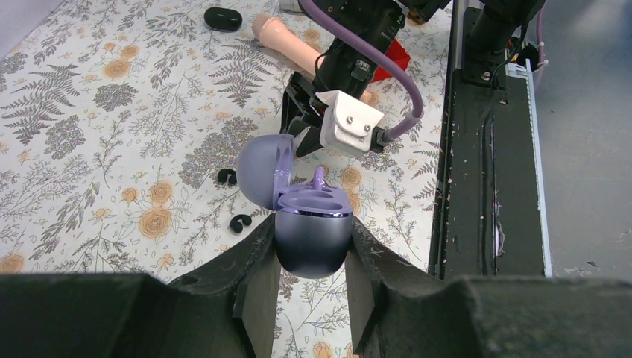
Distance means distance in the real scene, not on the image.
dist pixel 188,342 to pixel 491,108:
0.556 m.
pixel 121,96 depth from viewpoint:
0.485 m.
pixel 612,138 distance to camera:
0.480 m.
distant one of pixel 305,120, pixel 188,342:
Pixel 305,120.
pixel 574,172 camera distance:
0.449 m.
